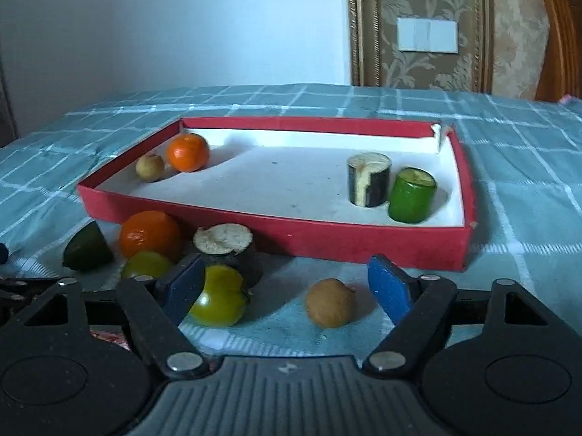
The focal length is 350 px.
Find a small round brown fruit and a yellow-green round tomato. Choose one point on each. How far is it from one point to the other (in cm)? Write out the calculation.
Small round brown fruit: pixel (331, 303), depth ≈ 16.8 cm
Yellow-green round tomato: pixel (221, 296), depth ≈ 16.6 cm
Gap in the image plane ≈ 5.6 cm
Depth gap = 16.8 − 16.6 = 0.2 cm
Total distance = √(gap in the image plane² + depth gap²) = √(5.6² + 0.2²) = 5.6 cm
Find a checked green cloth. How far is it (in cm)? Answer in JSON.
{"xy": [543, 247], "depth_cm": 20.1}
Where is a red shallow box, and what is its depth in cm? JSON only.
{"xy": [336, 236], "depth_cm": 20.4}
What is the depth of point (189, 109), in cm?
60.8
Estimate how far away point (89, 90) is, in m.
1.007
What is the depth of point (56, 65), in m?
0.955
